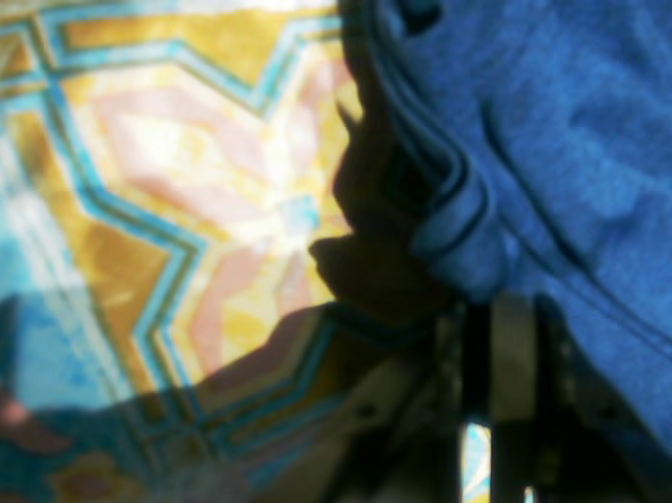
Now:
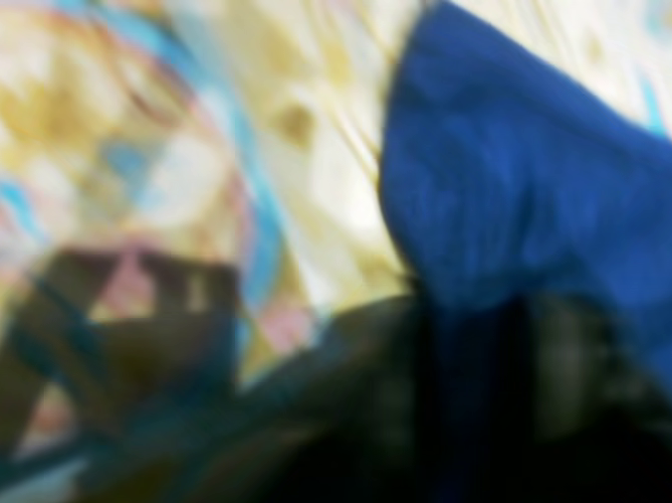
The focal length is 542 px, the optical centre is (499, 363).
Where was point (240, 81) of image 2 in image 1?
out of view
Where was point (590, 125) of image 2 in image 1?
out of view
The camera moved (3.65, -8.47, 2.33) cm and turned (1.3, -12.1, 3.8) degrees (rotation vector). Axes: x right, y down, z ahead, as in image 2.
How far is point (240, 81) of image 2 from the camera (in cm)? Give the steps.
In image 1: out of view, so can't triangulate
Depth by eye ≈ 9.9 cm
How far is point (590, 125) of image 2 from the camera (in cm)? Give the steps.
In image 1: out of view, so can't triangulate
Depth by eye ≈ 12.3 cm
